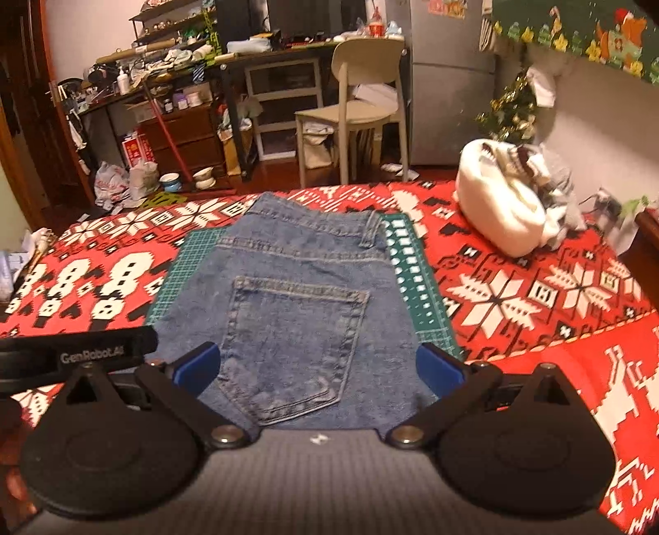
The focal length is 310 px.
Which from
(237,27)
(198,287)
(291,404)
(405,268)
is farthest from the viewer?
(237,27)

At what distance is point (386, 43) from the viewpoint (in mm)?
845

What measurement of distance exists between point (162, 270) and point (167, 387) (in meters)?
0.33

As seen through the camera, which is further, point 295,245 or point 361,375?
point 295,245

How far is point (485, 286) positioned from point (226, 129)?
68.61 inches

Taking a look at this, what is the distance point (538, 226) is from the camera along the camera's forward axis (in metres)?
0.26

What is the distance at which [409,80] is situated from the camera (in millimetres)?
1342

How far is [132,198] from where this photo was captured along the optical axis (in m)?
1.76

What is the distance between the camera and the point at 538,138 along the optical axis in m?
1.14

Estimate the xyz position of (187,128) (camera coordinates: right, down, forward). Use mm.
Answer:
(-788, -858, 1590)

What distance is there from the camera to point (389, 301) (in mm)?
253

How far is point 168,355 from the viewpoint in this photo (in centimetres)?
23.3

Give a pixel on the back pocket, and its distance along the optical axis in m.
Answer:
[293, 342], 0.235 m

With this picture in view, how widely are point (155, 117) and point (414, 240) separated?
187.5 cm

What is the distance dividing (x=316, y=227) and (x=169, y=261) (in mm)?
197

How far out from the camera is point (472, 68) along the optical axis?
1228mm

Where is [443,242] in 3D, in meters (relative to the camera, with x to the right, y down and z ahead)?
(0.150, -0.033, 0.343)

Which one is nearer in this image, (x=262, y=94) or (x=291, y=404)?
(x=291, y=404)
